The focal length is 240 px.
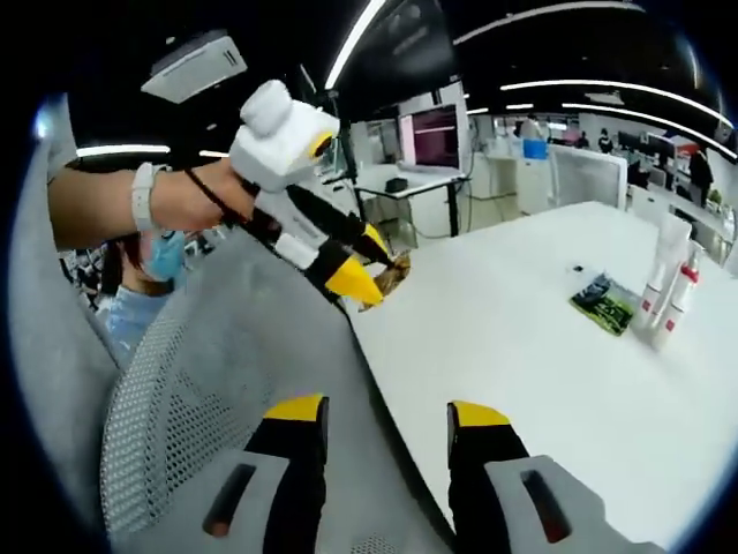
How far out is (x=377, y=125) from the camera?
4.82m

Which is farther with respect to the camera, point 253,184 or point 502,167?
point 502,167

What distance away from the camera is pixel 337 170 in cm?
134.6

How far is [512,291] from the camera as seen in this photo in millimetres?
378

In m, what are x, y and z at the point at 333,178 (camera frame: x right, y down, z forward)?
(-0.317, -0.695, 1.388)

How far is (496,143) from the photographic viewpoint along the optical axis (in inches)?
104.08

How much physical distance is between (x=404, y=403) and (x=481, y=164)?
3.77m

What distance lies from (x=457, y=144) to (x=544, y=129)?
5567 millimetres

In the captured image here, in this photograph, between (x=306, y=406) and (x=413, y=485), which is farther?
(x=413, y=485)

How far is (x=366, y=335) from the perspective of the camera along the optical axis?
364 millimetres

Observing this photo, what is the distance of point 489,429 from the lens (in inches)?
2.92

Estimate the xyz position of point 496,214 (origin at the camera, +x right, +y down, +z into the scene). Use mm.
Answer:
(1429, -969, 2788)

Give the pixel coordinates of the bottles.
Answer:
[669,283]

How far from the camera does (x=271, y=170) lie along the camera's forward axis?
14.4 centimetres

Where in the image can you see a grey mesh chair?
(196, 392)

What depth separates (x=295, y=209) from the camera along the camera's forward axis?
0.18 m

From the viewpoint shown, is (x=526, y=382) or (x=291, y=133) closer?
(x=291, y=133)

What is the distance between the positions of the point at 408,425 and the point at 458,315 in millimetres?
188

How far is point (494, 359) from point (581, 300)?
205 millimetres

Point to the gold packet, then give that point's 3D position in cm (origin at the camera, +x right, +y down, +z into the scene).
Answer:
(396,272), at (1.0, -1.5, 21.2)
